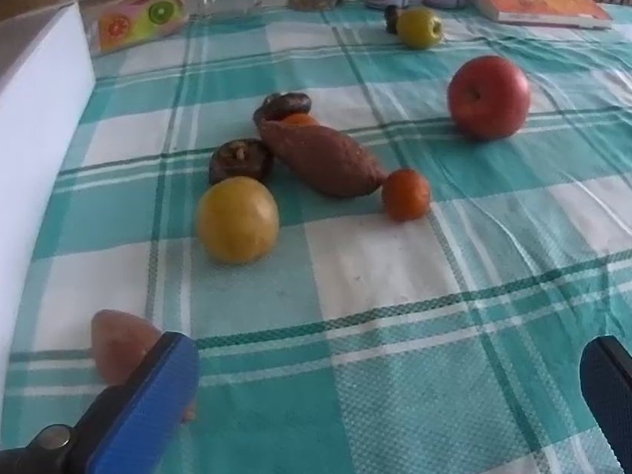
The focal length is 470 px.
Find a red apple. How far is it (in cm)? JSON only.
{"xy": [488, 98], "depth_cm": 33.7}
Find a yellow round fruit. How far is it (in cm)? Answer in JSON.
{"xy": [236, 221], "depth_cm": 24.3}
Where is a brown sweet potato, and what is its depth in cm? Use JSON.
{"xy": [322, 159], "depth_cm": 29.7}
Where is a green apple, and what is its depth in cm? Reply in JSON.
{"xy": [419, 28], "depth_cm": 48.3}
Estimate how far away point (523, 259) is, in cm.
27.9
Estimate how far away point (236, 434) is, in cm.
19.0
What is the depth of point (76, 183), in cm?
31.1
